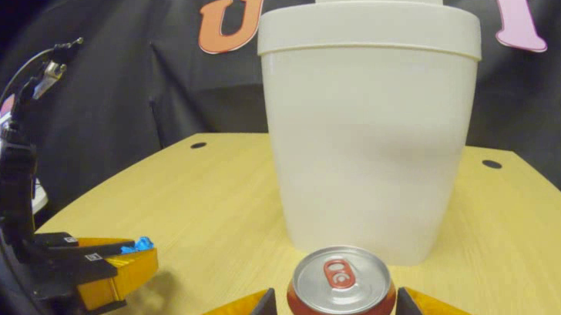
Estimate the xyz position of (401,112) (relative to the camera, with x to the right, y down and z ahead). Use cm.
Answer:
(9.4, -4.4, 17.7)

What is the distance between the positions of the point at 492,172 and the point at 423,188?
0.415m

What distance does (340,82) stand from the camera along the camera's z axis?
189mm

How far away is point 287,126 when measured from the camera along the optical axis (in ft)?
0.748

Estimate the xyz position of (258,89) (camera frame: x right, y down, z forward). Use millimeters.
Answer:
(-82, -257, 801)

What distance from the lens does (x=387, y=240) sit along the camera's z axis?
23.3cm

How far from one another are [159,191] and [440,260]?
0.544 metres

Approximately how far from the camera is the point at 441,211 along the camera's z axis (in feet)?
0.666

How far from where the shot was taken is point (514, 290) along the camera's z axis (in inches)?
5.41

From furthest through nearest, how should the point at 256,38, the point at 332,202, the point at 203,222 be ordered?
the point at 256,38
the point at 203,222
the point at 332,202

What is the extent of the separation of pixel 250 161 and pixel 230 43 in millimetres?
519

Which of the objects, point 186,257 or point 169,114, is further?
point 169,114

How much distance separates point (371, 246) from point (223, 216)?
23.6 cm

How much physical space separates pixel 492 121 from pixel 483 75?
158mm

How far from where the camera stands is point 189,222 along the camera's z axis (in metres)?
0.370

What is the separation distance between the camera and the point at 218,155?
68.2 cm

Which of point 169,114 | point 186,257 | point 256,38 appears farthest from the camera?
point 169,114

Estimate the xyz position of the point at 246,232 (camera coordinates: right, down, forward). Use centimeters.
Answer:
(-5.1, 11.7, 33.3)

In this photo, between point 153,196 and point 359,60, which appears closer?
point 359,60

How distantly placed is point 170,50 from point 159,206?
2.605ft

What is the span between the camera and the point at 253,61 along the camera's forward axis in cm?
77.6

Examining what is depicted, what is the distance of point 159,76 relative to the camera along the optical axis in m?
0.938

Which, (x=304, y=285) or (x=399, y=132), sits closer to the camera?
(x=304, y=285)
